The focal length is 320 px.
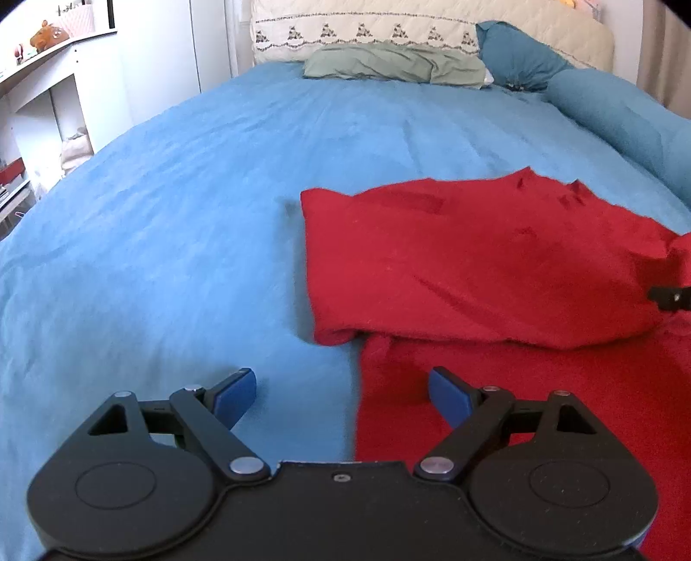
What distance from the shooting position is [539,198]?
0.906 feet

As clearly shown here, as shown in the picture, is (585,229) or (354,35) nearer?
(585,229)

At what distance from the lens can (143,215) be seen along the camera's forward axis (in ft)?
0.84

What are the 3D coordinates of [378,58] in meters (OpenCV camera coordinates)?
(0.111, -0.773, 0.816)

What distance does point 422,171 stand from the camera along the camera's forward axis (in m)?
0.31

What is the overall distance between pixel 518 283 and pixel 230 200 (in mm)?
244

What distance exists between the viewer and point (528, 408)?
8.4 cm

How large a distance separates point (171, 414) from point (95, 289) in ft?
0.57

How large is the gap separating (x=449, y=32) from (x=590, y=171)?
1.08 m

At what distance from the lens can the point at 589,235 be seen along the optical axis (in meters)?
0.23

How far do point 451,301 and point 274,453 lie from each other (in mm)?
117

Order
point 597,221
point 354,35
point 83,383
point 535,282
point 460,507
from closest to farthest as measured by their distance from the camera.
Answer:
point 460,507 < point 83,383 < point 535,282 < point 597,221 < point 354,35

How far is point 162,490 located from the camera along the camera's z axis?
46 millimetres

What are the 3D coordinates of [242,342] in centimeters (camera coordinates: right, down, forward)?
(-5.3, 2.3, 16.1)

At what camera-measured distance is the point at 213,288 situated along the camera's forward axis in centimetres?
18.9

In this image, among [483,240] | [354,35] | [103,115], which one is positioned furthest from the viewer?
[354,35]

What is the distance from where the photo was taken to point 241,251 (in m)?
0.22

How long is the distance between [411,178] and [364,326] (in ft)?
0.67

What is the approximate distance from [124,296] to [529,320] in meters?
0.26

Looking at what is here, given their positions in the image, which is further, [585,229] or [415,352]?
[585,229]

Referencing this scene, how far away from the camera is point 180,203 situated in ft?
0.88

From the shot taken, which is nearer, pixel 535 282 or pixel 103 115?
pixel 535 282

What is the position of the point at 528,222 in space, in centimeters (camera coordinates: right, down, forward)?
(16.0, -6.6, 23.8)
